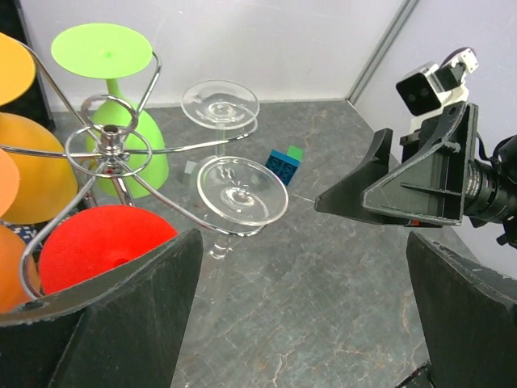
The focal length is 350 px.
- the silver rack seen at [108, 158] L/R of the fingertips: left
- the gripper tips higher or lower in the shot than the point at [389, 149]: lower
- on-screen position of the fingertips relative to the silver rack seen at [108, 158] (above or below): below
